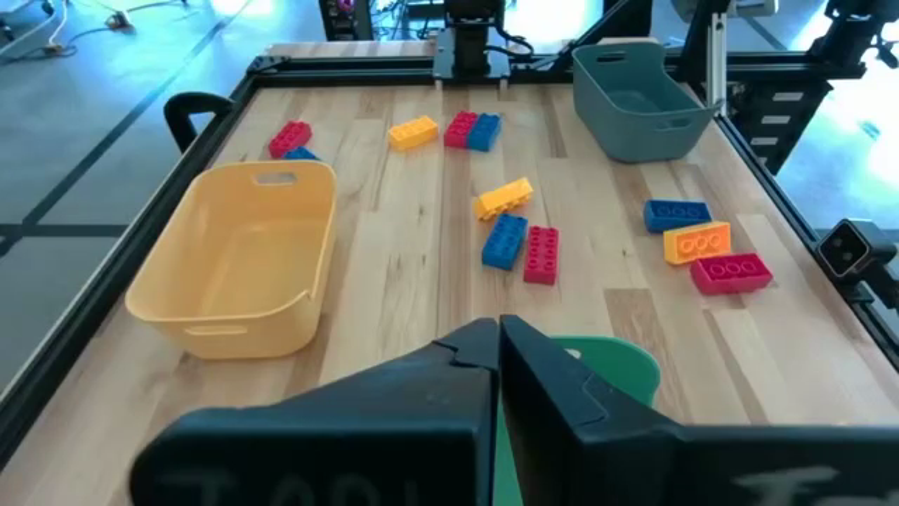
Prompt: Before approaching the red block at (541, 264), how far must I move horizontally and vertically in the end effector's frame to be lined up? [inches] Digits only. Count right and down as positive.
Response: [2.9, 4.1]

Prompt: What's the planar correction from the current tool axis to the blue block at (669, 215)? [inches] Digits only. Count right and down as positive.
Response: [8.7, 2.7]

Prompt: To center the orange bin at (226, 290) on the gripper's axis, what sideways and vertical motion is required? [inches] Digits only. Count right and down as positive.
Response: [-9.4, 5.1]

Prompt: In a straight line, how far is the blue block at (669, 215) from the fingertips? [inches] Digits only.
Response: 17.4

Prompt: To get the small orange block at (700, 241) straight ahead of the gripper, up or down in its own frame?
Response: down

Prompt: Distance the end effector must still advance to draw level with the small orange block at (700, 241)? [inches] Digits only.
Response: 13.5

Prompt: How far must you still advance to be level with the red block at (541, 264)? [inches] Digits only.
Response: 12.7

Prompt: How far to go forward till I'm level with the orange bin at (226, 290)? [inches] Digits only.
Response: 12.4

